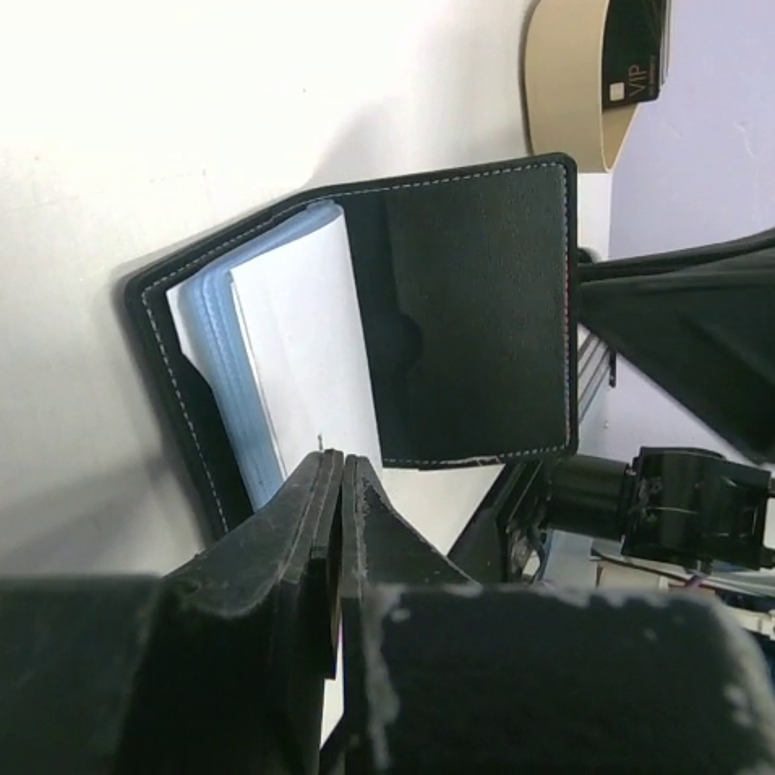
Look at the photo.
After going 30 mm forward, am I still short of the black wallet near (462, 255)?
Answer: Yep.
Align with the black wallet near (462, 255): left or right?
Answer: In this image, the black wallet near (462, 255) sits on the gripper's right.
